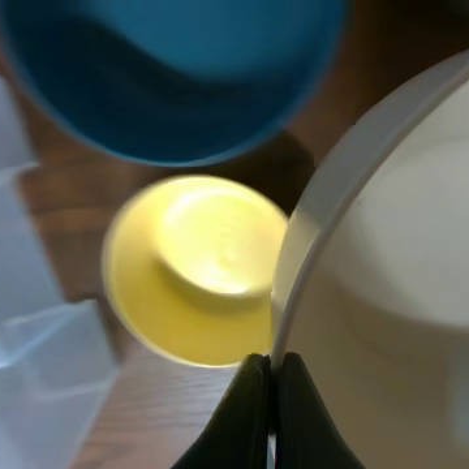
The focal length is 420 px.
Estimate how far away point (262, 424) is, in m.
0.07
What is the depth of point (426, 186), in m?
0.14
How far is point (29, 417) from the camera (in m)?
0.35
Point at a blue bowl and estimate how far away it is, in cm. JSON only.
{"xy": [175, 78], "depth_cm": 26.1}
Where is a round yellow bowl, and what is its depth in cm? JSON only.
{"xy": [196, 235], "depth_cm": 28.9}
